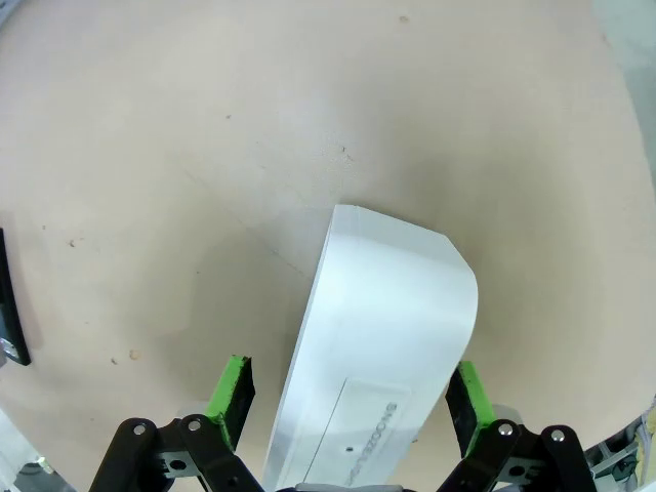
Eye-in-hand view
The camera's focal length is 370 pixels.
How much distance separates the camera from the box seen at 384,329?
92 mm
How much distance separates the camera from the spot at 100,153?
170 mm
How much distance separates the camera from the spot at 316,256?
168 mm
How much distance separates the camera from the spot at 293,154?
154 mm
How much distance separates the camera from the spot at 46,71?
158 mm
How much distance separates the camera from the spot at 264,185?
161 mm
